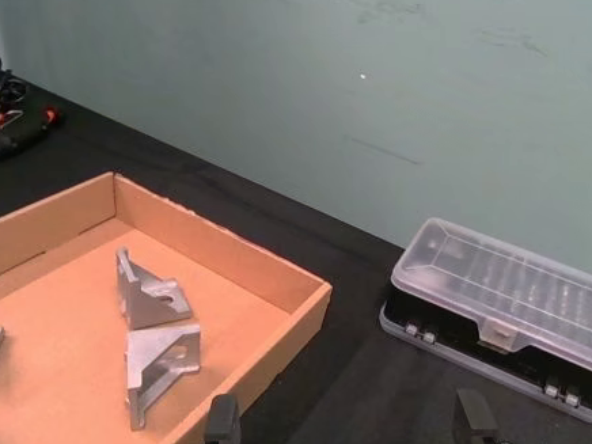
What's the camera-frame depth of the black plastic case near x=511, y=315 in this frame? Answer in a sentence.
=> The camera is 33.0 centimetres from the black plastic case near x=511, y=315.
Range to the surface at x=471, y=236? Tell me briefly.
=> Depth: 39.7 centimetres.
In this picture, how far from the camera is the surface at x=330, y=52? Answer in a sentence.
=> That's 71.5 centimetres.
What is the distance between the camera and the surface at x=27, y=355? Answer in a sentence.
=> The depth is 31.1 centimetres.
